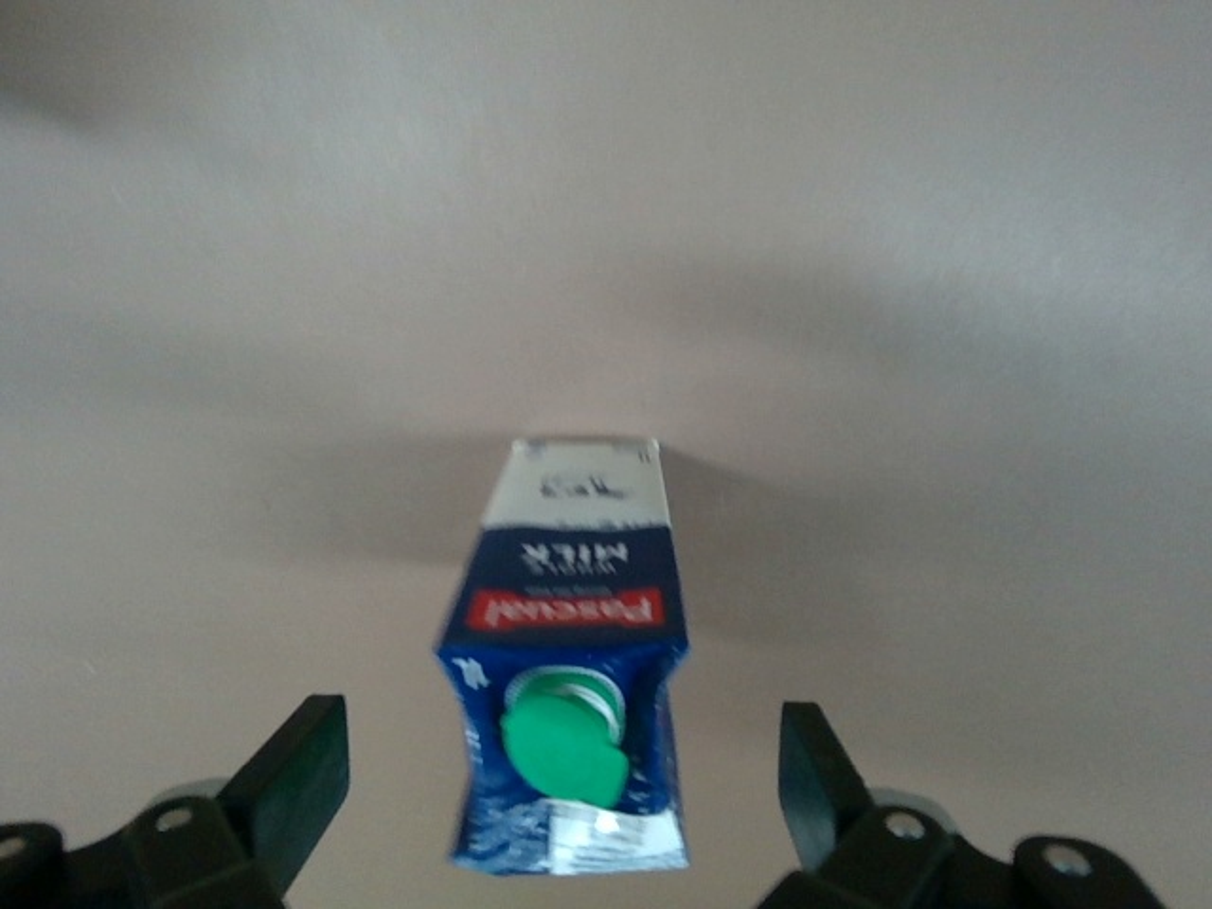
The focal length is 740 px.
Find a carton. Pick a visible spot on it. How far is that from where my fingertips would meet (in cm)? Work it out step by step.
Where the fingertips would meet: at (565, 740), depth ≈ 16.4 cm
Carton: at (570, 663), depth ≈ 20.1 cm
Ahead = object depth - fingertip depth = 20.1 - 16.4 = 3.7 cm
Right of the fingertips ≈ -0.1 cm
Down from the fingertips ≈ -0.7 cm
Distance = √(ahead² + right² + down²) = √(3.7² + (-0.1)² + (-0.7)²) = 3.8 cm
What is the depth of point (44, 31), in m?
0.313
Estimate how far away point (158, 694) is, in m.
0.427
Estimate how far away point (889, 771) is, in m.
0.453
